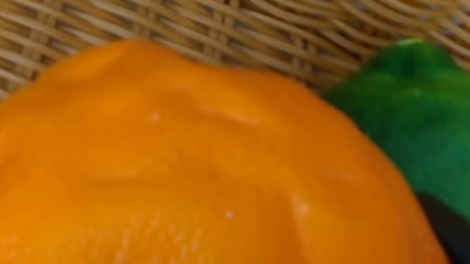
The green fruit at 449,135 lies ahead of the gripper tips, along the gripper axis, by 1.6 in.
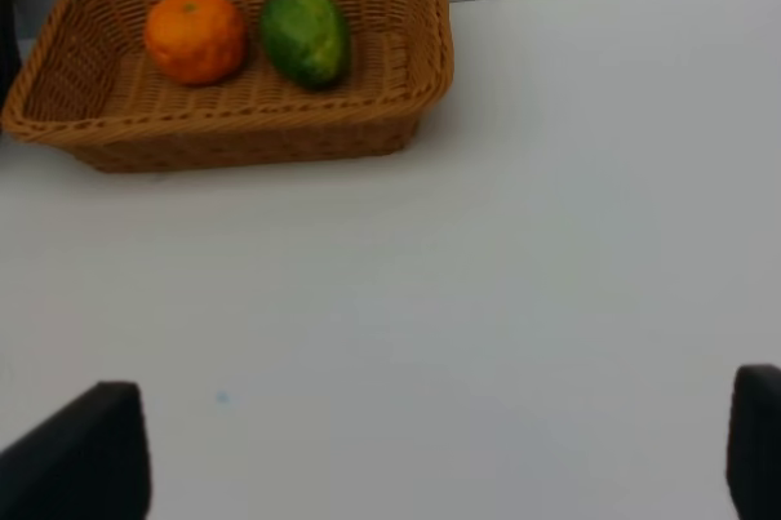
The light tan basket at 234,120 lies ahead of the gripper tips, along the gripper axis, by 14.2 in.
